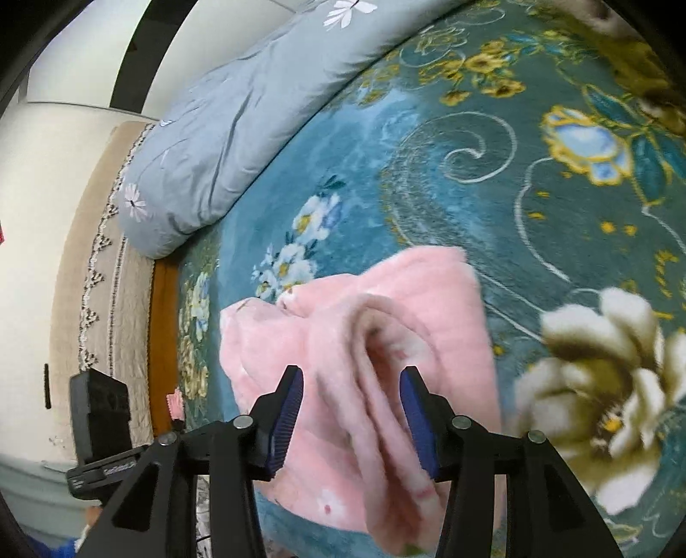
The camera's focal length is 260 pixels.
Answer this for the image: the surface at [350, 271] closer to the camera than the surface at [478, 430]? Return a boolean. False
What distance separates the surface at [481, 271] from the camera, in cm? ~18.2 cm
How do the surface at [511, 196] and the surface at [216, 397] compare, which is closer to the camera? The surface at [511, 196]
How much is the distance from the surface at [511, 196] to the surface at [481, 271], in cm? ~6.7 cm
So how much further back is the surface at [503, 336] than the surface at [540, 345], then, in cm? ~2.1 cm
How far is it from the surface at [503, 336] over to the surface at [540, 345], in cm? ~2.9 cm
